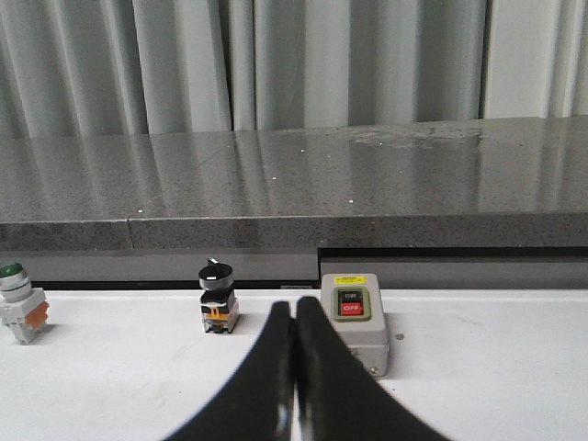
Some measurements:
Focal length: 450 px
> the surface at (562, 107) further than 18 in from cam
yes
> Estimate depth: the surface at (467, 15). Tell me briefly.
Looks like 39.7 in.
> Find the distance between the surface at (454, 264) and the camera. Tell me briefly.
The camera is 20.4 in from the surface at (454, 264).
